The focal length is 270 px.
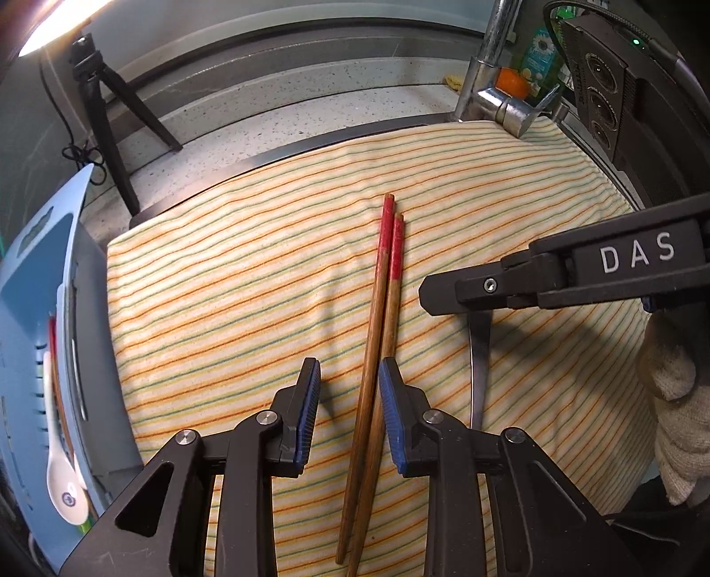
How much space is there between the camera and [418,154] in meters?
0.193

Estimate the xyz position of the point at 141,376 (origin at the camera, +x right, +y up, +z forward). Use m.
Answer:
(-0.122, -0.048, 0.120)

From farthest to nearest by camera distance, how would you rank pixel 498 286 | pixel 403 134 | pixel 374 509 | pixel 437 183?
pixel 403 134 > pixel 437 183 > pixel 374 509 > pixel 498 286

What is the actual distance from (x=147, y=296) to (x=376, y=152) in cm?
19.3

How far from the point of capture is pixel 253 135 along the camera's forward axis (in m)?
0.257

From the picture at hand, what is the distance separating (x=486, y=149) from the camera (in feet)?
0.662

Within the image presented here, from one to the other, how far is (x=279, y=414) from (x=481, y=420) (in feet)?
0.339

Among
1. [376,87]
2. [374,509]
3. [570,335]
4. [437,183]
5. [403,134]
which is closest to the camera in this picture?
[374,509]

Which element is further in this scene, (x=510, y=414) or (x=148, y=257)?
(x=148, y=257)

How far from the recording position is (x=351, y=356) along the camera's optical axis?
0.134 m

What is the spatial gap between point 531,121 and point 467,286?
0.263 m

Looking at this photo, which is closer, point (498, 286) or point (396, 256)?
point (498, 286)

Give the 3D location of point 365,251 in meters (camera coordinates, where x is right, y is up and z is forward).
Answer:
(0.009, 0.025, 0.156)

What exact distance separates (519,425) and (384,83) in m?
0.423

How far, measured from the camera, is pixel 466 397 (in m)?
0.126

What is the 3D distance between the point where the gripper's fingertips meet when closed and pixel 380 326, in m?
0.025

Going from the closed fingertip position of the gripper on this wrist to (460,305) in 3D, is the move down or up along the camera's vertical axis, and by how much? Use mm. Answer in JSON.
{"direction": "up", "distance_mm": 31}

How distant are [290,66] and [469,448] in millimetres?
381

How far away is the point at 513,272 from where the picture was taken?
0.070m

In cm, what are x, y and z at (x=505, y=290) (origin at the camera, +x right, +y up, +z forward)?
(5.0, 0.2, 7.8)

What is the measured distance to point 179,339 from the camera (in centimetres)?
13.2

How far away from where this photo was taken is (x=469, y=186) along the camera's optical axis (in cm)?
18.0

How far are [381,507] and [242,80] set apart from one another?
15.95 inches

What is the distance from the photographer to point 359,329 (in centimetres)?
13.9

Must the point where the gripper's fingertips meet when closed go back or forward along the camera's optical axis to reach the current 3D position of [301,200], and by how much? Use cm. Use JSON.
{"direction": "forward", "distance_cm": 4.0}

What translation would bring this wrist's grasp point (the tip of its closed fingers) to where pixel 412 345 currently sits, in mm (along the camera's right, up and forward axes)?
(32, 9, 6)

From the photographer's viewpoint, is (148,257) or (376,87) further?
(376,87)
